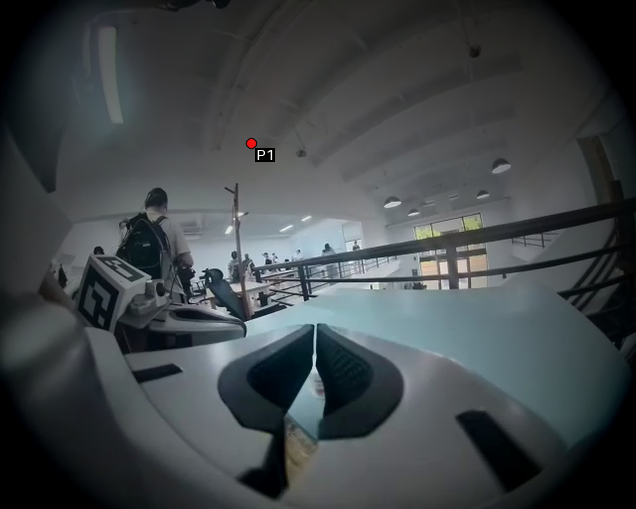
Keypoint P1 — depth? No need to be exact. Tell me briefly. Its depth is about 2.8 m.
